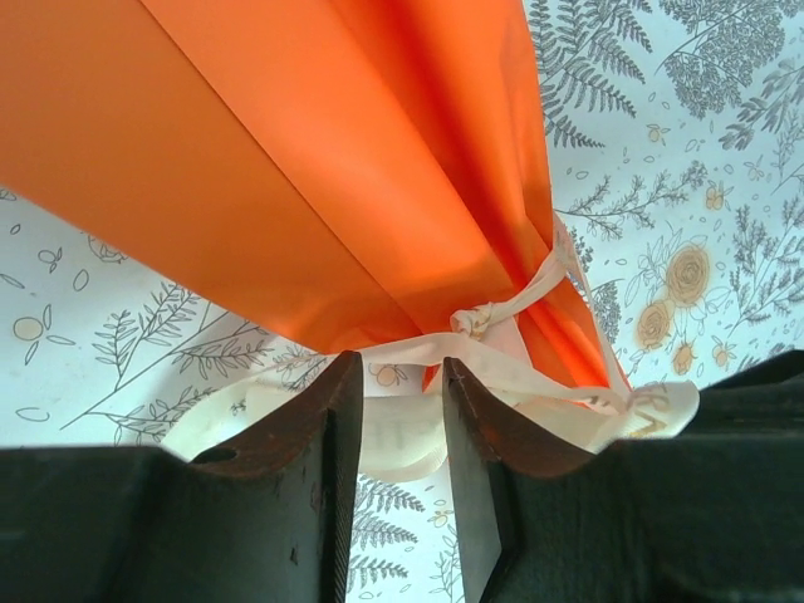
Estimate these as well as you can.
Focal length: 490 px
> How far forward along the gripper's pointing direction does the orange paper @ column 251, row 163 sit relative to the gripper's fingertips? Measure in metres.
0.037 metres.
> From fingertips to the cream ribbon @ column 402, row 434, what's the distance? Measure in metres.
0.035 metres.
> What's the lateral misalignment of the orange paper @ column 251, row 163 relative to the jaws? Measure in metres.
Left by 0.043 metres.
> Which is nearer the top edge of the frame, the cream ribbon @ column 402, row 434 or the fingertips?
The fingertips.
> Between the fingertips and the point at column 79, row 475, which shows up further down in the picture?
The point at column 79, row 475.
